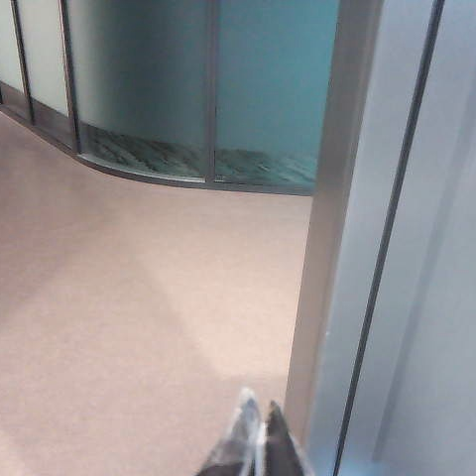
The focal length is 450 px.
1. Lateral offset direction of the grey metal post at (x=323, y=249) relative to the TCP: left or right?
Right
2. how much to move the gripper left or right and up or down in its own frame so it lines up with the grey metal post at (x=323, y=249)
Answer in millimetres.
Right 20 mm / down 61 mm
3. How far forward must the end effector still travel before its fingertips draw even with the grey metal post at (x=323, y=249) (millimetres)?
About 176 mm
